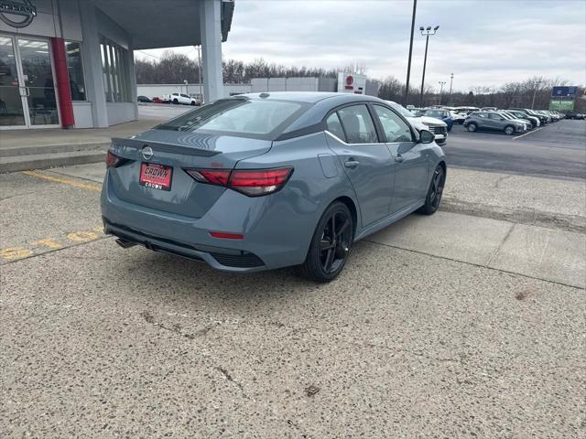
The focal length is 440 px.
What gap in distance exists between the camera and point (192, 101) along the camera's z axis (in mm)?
61125

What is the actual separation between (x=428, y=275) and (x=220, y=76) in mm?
12262

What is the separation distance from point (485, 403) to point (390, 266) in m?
1.89

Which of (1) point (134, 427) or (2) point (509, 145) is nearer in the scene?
(1) point (134, 427)

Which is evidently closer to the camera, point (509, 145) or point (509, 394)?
point (509, 394)

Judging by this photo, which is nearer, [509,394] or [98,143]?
[509,394]

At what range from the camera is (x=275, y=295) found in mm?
3455

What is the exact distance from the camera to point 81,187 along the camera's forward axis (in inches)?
267

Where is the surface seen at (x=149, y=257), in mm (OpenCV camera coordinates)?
(-1334, 354, 4098)

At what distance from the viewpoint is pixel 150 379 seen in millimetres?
2432

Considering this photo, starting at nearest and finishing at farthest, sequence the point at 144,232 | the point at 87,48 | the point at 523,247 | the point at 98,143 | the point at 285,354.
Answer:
the point at 285,354 < the point at 144,232 < the point at 523,247 < the point at 98,143 < the point at 87,48

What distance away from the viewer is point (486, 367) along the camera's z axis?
8.79 ft

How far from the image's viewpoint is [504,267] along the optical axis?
425 cm

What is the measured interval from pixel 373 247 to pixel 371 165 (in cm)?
109

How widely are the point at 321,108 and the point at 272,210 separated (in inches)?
48.0

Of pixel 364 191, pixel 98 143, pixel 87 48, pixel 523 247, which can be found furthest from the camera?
pixel 87 48

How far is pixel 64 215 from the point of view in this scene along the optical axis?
17.3 feet

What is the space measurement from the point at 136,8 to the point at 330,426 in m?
15.6

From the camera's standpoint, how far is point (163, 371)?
250 cm

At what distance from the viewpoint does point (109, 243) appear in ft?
14.5

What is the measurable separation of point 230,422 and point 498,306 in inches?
92.1

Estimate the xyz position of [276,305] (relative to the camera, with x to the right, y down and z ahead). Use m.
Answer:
(-0.13, 0.65, 3.30)

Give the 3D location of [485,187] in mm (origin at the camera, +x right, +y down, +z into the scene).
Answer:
(3632, -595, 8297)
